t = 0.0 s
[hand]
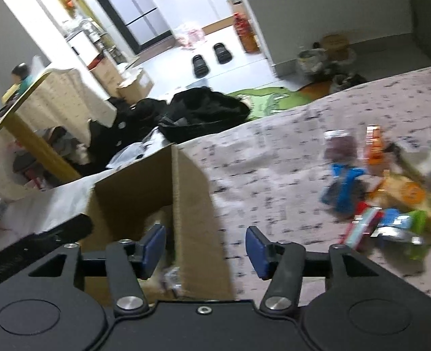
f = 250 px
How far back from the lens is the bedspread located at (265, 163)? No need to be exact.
0.4 meters
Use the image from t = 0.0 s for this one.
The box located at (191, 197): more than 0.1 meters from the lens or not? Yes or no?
Yes
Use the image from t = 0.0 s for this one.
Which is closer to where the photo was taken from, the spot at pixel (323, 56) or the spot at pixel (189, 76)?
The spot at pixel (323, 56)
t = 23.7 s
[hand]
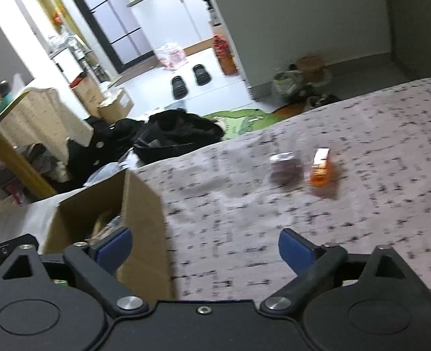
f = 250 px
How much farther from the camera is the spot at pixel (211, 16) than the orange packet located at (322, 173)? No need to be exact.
1.0 meters
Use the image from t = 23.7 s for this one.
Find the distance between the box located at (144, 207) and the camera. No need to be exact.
0.3 meters
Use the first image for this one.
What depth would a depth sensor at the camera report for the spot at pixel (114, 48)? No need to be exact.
2.6 meters
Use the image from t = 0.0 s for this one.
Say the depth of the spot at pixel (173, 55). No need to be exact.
2.2 meters
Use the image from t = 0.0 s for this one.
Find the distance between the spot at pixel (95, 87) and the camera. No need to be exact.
1.5 meters
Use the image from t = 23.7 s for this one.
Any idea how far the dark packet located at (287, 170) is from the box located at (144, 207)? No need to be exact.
0.2 meters
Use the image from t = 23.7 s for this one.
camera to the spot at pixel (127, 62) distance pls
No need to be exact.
2.8 meters
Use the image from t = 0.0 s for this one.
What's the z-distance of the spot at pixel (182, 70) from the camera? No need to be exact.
1.8 meters
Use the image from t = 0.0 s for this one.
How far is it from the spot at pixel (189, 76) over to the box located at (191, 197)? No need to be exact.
1.6 meters
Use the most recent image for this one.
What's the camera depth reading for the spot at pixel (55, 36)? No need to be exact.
2.1 meters
